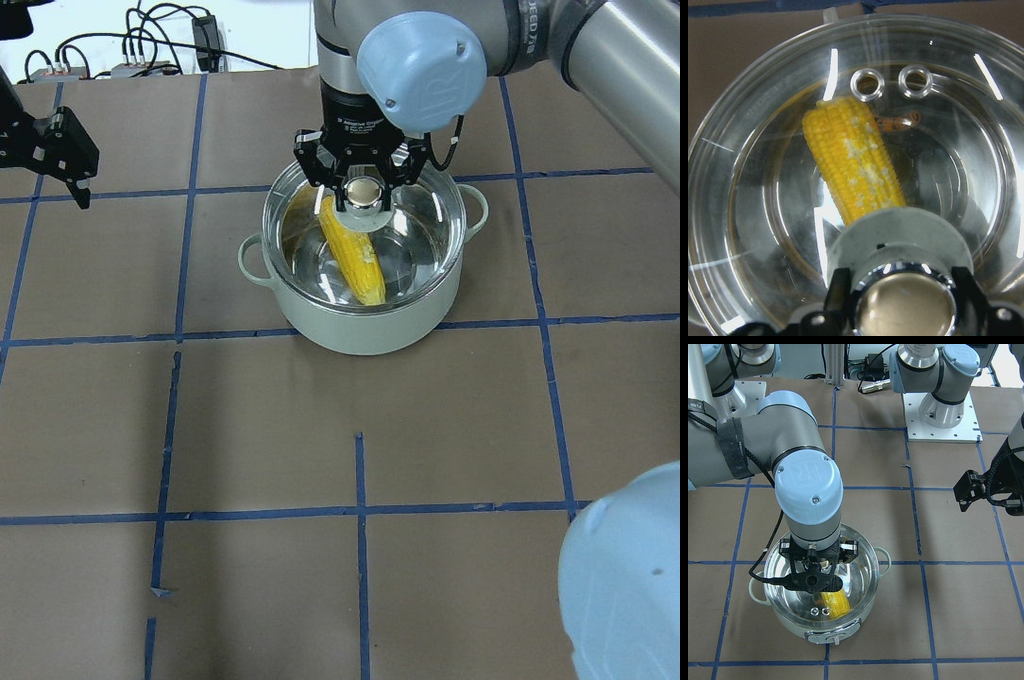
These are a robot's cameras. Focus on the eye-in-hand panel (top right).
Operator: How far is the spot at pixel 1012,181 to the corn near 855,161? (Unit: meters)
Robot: 0.125 meters
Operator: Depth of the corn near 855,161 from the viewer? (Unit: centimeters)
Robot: 22.1 centimeters
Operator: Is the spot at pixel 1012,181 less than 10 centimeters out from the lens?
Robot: no
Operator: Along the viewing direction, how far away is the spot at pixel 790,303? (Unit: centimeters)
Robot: 23.8 centimeters
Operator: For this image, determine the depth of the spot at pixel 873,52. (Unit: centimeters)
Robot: 18.4 centimeters
